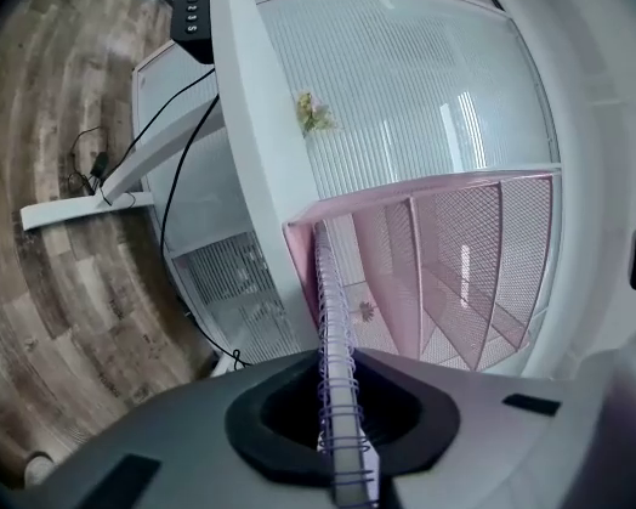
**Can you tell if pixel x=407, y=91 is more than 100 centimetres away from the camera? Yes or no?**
No

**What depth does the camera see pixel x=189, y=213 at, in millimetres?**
The distance from the camera to pixel x=189, y=213 is 709 millimetres.

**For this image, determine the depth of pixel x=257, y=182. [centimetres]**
The estimated depth of pixel x=257, y=182 from the camera is 10.6 centimetres.

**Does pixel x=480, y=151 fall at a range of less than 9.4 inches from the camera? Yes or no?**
No

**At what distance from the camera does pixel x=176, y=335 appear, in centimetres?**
Pixel x=176, y=335 sits 70.7 centimetres from the camera.

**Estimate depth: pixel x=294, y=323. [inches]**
The range from the camera to pixel x=294, y=323 is 5.5 inches.

